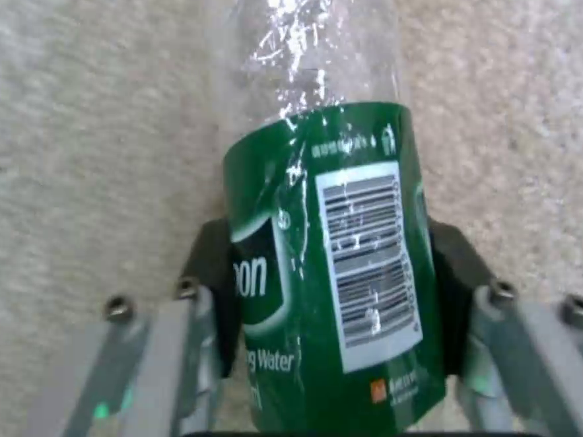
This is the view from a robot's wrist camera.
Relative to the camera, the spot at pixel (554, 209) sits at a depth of 5.6 in.
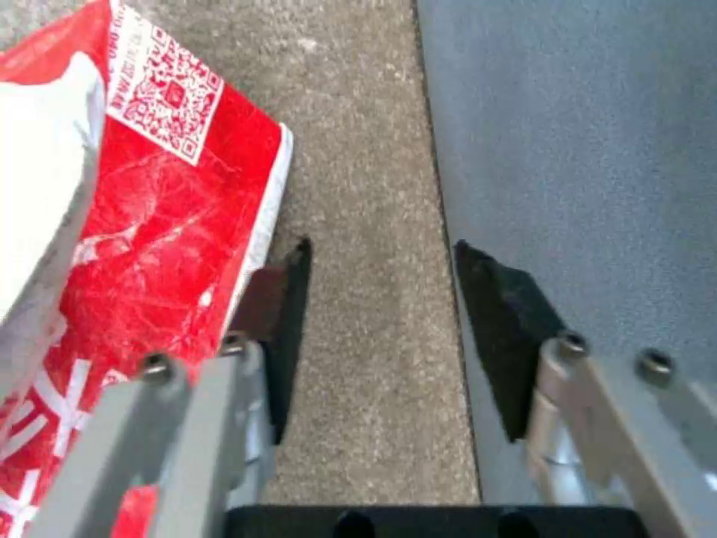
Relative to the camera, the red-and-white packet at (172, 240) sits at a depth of 5.0 in.
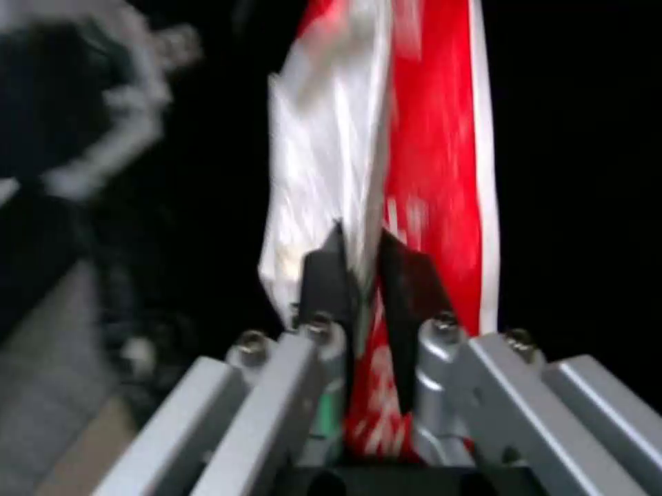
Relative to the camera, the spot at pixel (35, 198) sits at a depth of 15.3 in.
